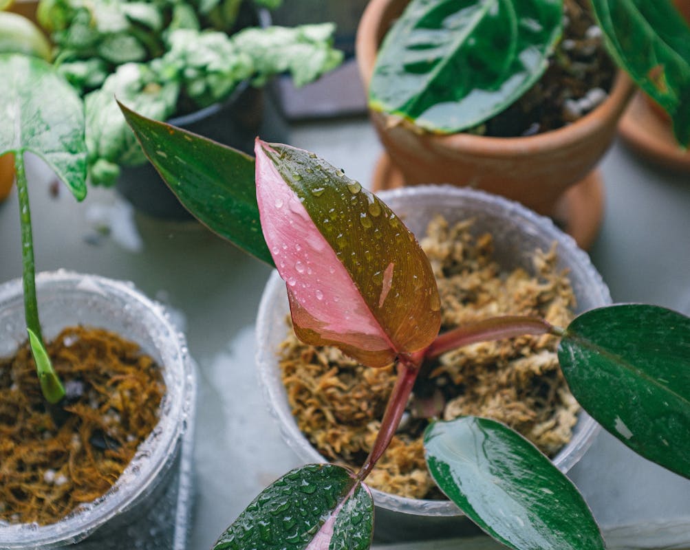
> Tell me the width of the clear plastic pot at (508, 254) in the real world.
11.8 centimeters or so.
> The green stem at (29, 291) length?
Maybe 7.8 centimeters.
